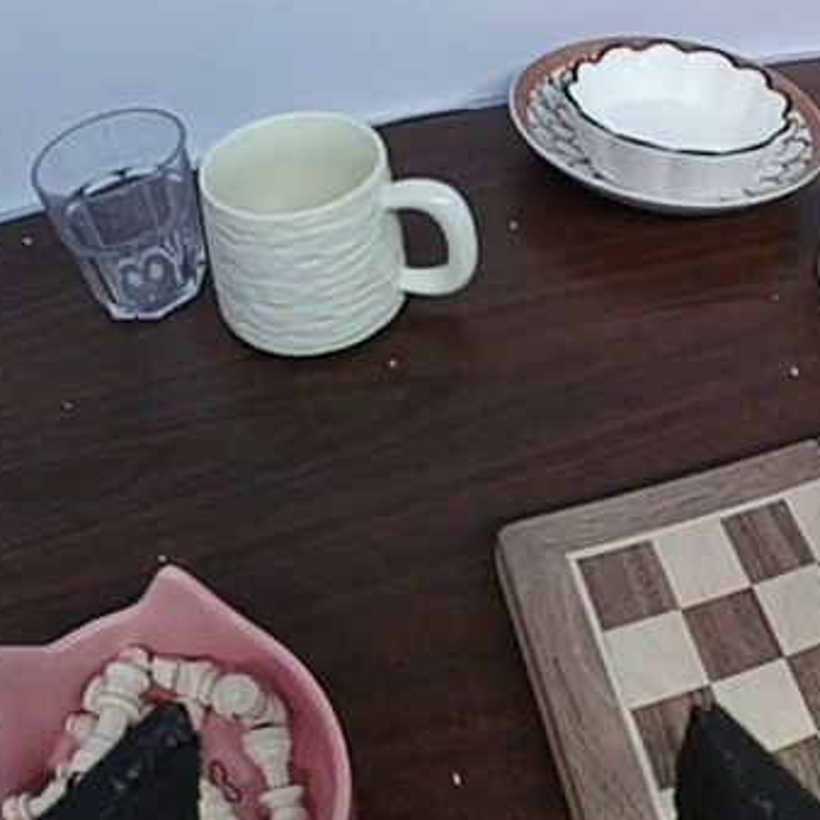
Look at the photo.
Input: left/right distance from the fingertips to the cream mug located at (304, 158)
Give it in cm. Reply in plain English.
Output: That's 7.0 cm to the left.
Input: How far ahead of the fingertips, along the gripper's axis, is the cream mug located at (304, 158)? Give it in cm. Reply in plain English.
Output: Around 34.6 cm forward.
